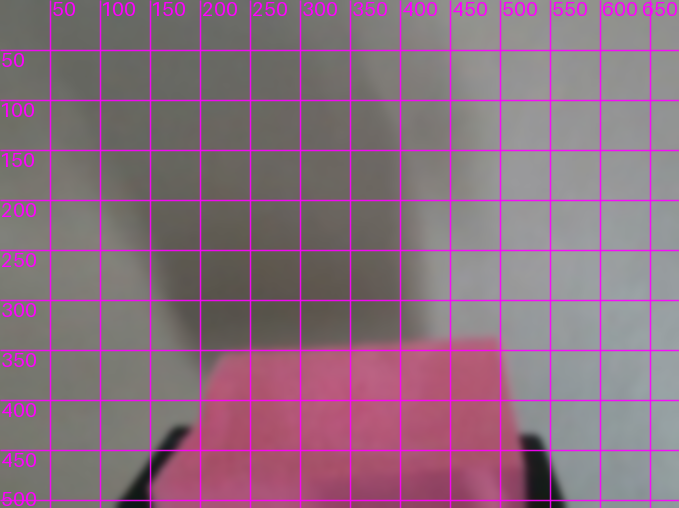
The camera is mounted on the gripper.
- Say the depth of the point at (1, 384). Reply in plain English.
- The depth is 259 millimeters.
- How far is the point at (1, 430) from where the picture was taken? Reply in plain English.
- Looks like 262 millimeters.
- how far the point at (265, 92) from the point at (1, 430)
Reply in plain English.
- Just about 128 millimeters.
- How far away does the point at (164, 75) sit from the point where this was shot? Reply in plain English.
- About 232 millimeters.
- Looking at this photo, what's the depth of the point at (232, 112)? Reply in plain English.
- Depth: 233 millimeters.
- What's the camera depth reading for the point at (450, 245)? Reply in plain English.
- The camera is 238 millimeters from the point at (450, 245).
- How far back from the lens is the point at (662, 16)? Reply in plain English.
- Its depth is about 217 millimeters.
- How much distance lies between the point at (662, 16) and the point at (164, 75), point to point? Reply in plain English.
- I get 136 millimeters.
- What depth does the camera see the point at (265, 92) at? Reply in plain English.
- The depth is 231 millimeters.
